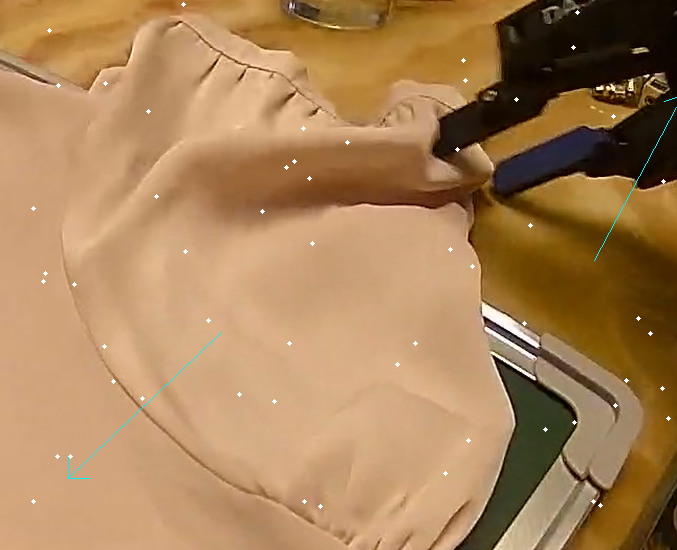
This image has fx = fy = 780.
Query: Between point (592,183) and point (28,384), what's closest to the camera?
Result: point (28,384)
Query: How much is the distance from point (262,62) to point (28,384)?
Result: 19.1 centimetres
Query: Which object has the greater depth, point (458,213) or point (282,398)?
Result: point (458,213)
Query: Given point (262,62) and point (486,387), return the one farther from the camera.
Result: point (262,62)
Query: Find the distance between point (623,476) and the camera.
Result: 24.3 centimetres
